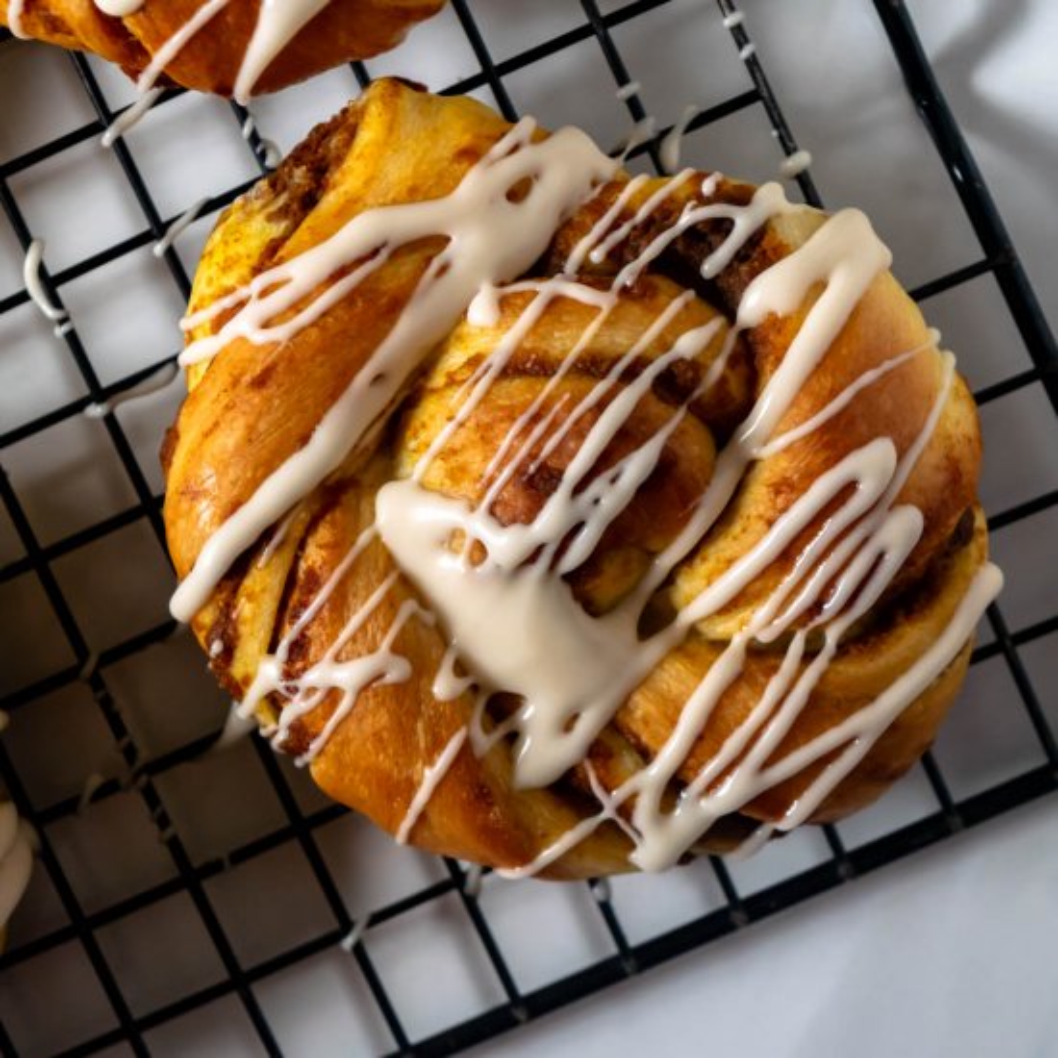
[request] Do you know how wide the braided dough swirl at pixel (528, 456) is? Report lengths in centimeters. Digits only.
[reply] 10.7
